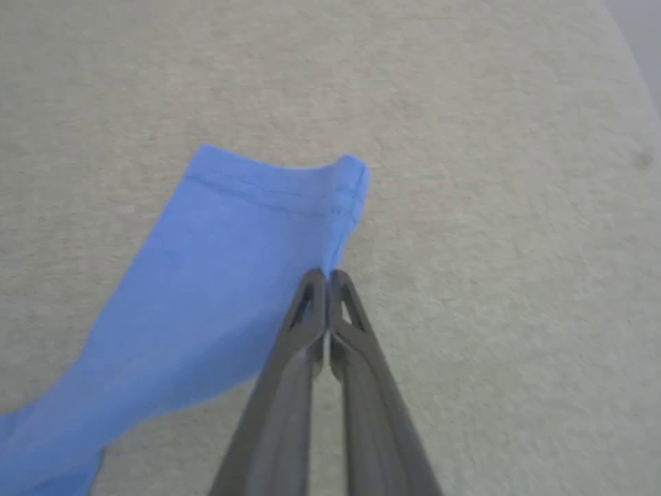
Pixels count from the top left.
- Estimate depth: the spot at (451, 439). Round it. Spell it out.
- Six inches.
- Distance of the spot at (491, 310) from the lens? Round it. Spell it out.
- Six inches.
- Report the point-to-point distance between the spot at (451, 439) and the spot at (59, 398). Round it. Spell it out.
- Six inches.
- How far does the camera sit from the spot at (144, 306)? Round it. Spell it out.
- Six inches.
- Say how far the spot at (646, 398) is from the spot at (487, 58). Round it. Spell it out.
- Eight inches.
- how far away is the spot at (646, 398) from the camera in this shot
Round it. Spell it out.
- Six inches.
